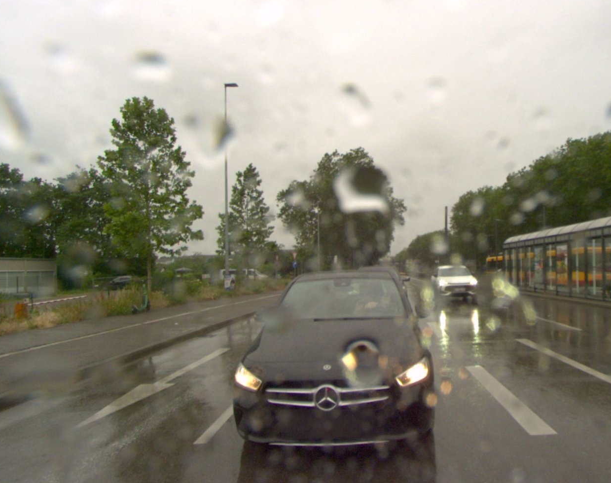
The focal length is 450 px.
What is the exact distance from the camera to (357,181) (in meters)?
61.7

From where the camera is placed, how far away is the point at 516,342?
353 inches

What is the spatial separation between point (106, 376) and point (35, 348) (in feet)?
10.3

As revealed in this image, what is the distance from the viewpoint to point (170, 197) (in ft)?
68.7

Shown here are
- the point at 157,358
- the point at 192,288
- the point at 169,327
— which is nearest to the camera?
the point at 157,358

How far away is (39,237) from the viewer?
204 feet

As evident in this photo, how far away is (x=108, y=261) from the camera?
202 feet

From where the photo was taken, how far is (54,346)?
10692 millimetres

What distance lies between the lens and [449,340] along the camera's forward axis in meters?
9.58

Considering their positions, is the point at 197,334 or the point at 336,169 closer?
the point at 197,334

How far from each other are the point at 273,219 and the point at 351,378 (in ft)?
96.6

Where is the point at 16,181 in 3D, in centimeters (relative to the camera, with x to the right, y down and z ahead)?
(-3597, -735, 6490)

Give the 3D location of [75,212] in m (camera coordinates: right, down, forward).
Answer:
(-27.72, -3.42, 61.77)

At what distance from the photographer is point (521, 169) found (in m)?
64.2

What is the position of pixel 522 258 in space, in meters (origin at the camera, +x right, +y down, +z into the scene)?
(12.32, 0.92, 23.55)

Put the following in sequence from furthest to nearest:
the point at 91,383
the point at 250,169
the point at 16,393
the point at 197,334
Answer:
the point at 250,169, the point at 197,334, the point at 91,383, the point at 16,393

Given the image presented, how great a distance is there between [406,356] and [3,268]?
193ft

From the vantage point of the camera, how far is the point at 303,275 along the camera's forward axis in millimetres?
60656

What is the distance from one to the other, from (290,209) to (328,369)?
62181 mm

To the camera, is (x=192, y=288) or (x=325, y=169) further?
(x=325, y=169)

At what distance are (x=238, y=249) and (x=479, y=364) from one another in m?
25.8

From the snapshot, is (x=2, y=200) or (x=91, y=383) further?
(x=2, y=200)

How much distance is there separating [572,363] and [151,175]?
56.0 ft
